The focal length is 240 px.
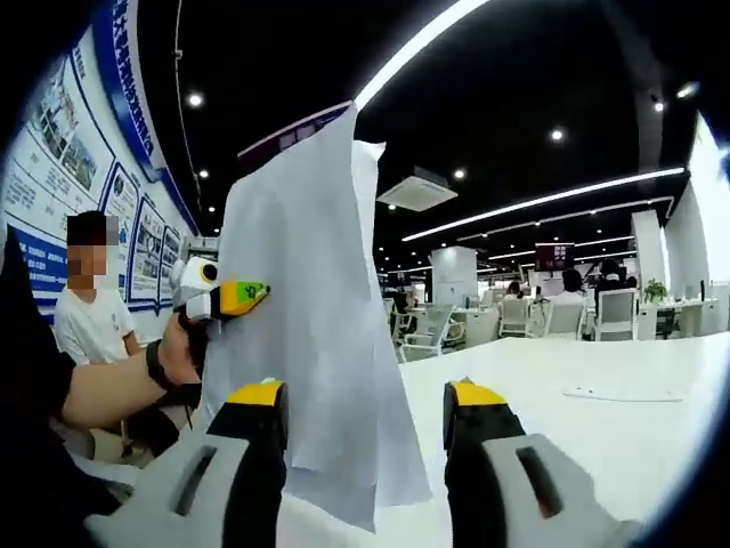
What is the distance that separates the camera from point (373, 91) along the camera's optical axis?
153.3 cm

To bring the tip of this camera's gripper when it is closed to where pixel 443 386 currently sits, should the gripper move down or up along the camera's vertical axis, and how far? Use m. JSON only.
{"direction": "down", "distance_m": 0.180}

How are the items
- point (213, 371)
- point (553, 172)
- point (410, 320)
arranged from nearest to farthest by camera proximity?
point (213, 371)
point (553, 172)
point (410, 320)

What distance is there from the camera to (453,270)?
533.9 cm

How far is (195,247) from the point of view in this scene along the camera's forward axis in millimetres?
3825

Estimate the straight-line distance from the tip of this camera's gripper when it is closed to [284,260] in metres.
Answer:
0.111

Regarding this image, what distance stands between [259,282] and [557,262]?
10.528 feet

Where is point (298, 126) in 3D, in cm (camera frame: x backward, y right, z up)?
(-73.3, -24.8, 55.6)

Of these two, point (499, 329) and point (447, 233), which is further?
point (447, 233)

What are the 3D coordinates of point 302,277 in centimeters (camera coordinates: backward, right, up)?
(-16.4, -4.4, -0.1)

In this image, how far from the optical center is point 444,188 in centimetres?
315.9

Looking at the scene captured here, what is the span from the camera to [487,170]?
3.097 meters

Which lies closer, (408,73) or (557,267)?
(408,73)

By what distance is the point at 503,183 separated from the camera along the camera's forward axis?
10.955 feet

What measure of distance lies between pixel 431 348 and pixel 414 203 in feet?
8.519

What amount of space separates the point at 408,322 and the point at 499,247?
3264 mm

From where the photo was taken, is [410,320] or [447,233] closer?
[410,320]

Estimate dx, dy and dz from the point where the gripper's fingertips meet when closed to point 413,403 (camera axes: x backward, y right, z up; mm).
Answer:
(-256, 75, -172)

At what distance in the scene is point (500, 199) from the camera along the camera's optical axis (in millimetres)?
3884

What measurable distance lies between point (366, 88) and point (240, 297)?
202.8cm

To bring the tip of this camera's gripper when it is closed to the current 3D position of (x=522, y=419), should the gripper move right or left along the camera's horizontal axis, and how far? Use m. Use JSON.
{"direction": "right", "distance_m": 0.229}

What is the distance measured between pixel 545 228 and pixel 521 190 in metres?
2.040

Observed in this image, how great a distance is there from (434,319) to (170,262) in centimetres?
433.8

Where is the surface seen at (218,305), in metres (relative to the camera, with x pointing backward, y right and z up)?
(-0.183, -0.130, -0.025)

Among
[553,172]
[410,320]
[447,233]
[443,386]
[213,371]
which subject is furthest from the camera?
[447,233]

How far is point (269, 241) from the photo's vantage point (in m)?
0.192

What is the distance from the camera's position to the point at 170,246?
2.766m
